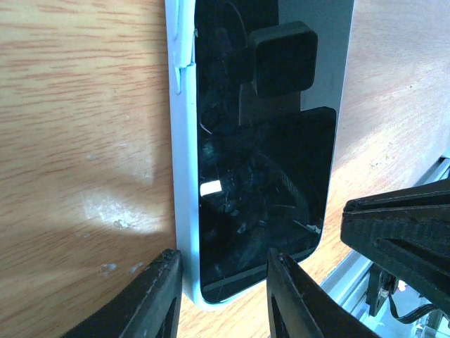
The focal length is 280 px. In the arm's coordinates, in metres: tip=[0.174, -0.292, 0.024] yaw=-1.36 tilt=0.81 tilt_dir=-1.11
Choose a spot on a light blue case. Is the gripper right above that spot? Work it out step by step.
Light blue case: at (184, 211)
Spot straight below the gripper: (215, 259)
Offset right in the picture ≈ -0.010 m
Offset up in the picture ≈ 0.021 m
Picture right, in the arm's axes = (cos(yaw), sin(yaw)) = (cos(-1.36), sin(-1.36)) = (0.209, -0.978)
Picture up, in the arm's axes = (-sin(yaw), cos(yaw)) = (0.978, 0.209)
Move = offset right · picture right + offset up · picture up = -0.010 · (0.209, -0.978) + 0.021 · (0.978, 0.209) = (0.018, 0.014) m
Target = tip + move = (0.174, -0.292) + (0.018, 0.014) = (0.192, -0.278) m
Distance to move = √(0.018² + 0.014²) = 0.023 m
Lined up (within 0.02 m)? 0.023 ≥ 0.02, so no
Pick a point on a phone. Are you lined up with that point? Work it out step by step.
Phone: at (267, 176)
Spot straight below the gripper: (215, 259)
Offset right in the picture ≈ 0.025 m
Offset up in the picture ≈ 0.026 m
Picture right, in the arm's axes = (cos(yaw), sin(yaw)) = (cos(-1.36), sin(-1.36)) = (0.209, -0.978)
Picture up, in the arm's axes = (-sin(yaw), cos(yaw)) = (0.978, 0.209)
Move = offset right · picture right + offset up · picture up = 0.025 · (0.209, -0.978) + 0.026 · (0.978, 0.209) = (0.031, -0.019) m
Target = tip + move = (0.174, -0.292) + (0.031, -0.019) = (0.205, -0.311) m
Distance to move = √(0.031² + (-0.019)²) = 0.036 m
Lined up (within 0.02 m)? 0.036 ≥ 0.02, so no
